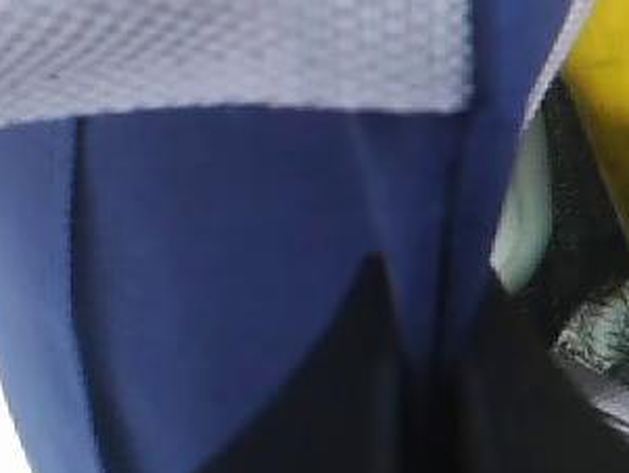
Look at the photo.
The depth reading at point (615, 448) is 7.9 centimeters.
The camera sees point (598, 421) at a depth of 8.4 centimeters.
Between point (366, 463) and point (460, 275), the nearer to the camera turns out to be point (366, 463).
